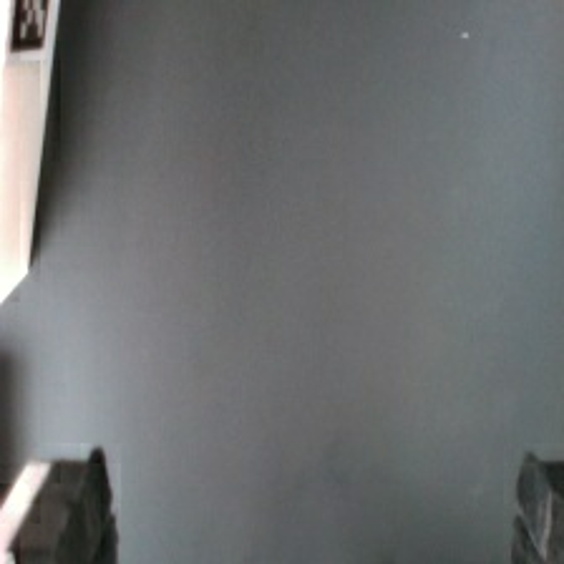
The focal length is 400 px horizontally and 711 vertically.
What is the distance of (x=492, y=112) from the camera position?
162 millimetres

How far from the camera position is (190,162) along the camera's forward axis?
0.517ft

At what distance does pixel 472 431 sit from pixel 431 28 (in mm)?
107

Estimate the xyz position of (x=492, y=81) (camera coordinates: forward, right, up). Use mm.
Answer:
(160, 83, 44)

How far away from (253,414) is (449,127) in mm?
108

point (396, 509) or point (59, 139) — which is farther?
point (396, 509)

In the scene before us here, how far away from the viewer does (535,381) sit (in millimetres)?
187

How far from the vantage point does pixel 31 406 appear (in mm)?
172

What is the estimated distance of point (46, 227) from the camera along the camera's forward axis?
0.520ft

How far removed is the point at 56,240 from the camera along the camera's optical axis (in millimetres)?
160

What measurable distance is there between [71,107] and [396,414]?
0.154 metres

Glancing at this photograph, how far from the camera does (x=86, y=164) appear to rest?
155mm

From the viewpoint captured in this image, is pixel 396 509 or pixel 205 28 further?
pixel 396 509

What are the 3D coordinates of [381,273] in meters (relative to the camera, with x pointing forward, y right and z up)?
(0.172, 0.041, 0.001)

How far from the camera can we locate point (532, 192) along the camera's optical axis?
0.170 m

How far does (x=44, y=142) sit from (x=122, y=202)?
0.031m

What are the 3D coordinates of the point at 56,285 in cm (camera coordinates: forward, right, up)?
(16.3, -9.4, -0.2)

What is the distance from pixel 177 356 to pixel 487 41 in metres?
0.146

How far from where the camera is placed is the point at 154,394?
17.5 cm

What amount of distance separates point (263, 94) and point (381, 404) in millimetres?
95
